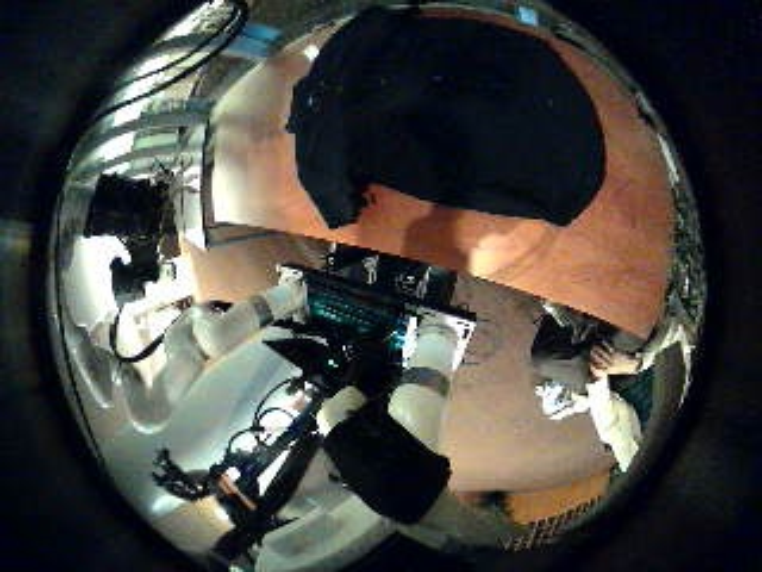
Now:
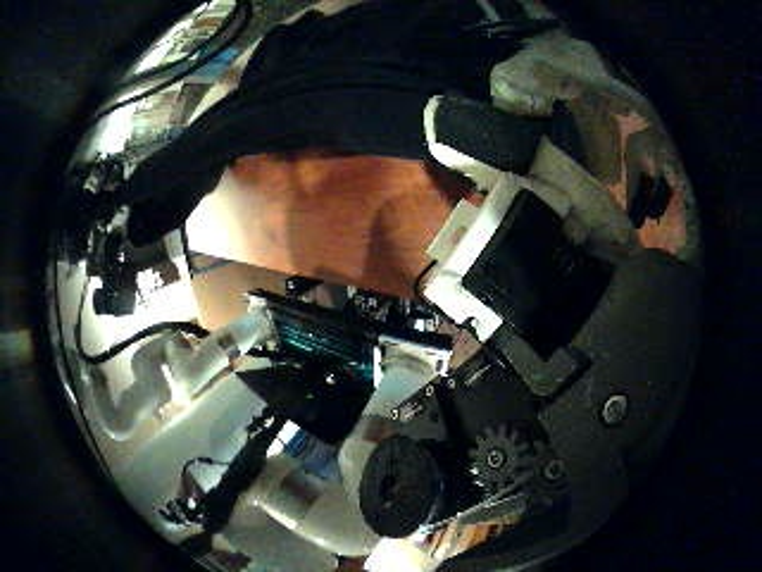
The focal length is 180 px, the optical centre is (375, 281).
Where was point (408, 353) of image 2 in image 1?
[441, 322]
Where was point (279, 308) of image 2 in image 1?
[314, 280]
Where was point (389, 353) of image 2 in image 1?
[424, 323]
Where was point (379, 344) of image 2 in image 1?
[416, 314]
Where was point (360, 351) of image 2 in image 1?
[396, 321]
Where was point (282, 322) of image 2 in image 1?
[315, 294]
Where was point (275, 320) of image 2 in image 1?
[308, 291]
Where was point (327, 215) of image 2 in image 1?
[402, 200]
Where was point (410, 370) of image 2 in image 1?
[442, 335]
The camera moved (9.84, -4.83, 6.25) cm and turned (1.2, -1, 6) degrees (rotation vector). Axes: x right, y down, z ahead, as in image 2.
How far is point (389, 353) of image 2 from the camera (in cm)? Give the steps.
In image 1: (424, 323)
Lens distortion: small
Corrected for the turn = (424, 323) rotated by (-1.2, 1, -6) degrees = (432, 322)
Parallax in x = 432 - 389 = 43 px
Pixels from centre = 432 - 375 = 57 px
Depth = (focal length × move right - pixels from centre × move ahead) / parallax = (180 × 9.84 - 57 × 6.25) / 43 = (1771.2 - 356.25) / 43 = 1414.95 / 43 = 32.9 cm
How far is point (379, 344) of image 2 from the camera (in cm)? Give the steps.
In image 1: (416, 314)
Lens distortion: small
Corrected for the turn = (416, 314) rotated by (-1.2, 1, -6) degrees = (423, 313)
Parallax in x = 423 - 379 = 44 px
Pixels from centre = 423 - 375 = 48 px
Depth = (focal length × move right - pixels from centre × move ahead) / parallax = (180 × 9.84 - 48 × 6.25) / 44 = (1771.2 - 300) / 44 = 1471.2 / 44 = 33.4 cm
